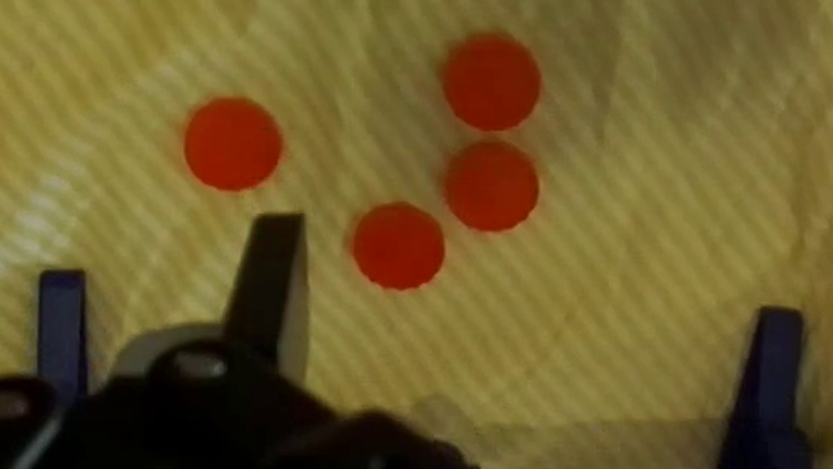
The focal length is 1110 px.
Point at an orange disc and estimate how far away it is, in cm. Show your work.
Location: (495, 174)
Endpoints: (443, 186), (538, 186)
Size in pixels = 538 - 443 = 95 px
Actual size: about 3.3 cm
Distance = focal length * actual size / size in pixels = 1110 * 3.3 / 95 = 38.6 cm
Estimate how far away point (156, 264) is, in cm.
38.5
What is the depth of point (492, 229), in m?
0.384
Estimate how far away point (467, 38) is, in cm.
36.3
